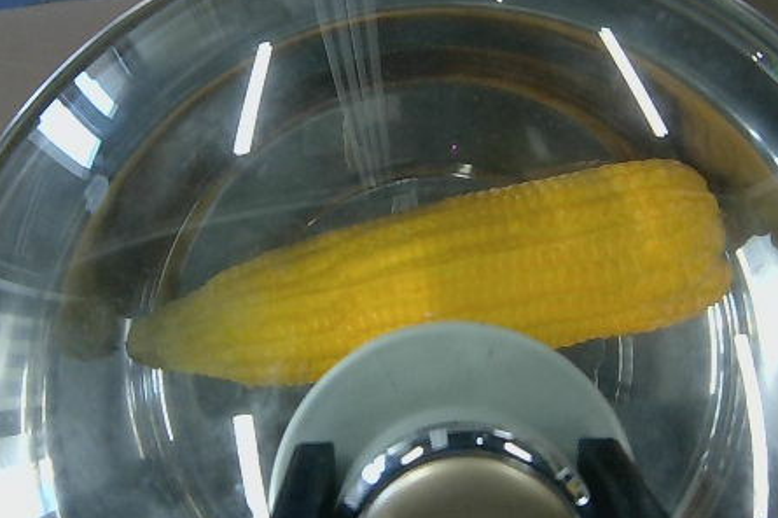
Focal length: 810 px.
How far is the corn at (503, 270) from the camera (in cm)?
23.6
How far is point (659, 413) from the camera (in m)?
0.27
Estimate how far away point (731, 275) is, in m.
0.23
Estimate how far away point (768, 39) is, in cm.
18.8
